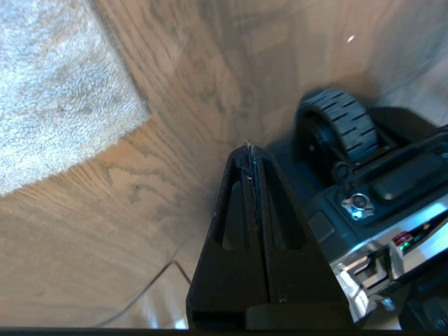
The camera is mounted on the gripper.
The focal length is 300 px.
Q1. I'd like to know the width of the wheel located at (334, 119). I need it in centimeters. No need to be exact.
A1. 12 cm

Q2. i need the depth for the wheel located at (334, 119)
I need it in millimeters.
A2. 432 mm

